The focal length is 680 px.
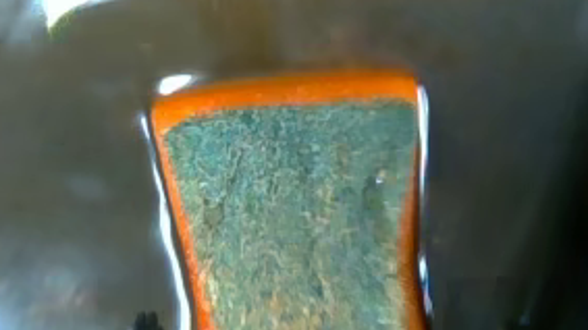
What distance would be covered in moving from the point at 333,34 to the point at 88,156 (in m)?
0.063

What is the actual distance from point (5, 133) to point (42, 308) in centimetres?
4.2

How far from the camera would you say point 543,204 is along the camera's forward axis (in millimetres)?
163

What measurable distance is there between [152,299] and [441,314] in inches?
2.76

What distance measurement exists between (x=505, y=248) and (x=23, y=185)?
0.115 m

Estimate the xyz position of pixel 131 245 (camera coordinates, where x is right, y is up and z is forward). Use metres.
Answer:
(-0.038, -0.019, 0.162)

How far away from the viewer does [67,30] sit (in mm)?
153

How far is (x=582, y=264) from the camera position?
160 mm

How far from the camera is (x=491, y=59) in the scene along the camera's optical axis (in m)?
0.157

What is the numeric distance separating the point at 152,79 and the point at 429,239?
0.075 metres

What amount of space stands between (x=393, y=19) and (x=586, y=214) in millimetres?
67

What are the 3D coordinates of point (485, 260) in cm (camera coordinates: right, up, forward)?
(4.7, -2.3, 16.5)

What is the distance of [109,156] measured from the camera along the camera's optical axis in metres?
0.158

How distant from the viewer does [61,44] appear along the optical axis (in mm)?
154

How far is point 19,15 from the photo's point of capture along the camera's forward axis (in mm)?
152

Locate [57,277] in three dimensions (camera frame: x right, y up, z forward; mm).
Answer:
(-55, -26, 163)

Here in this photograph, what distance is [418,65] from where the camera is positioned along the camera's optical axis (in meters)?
0.157

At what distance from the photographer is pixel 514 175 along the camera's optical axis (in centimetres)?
16.2
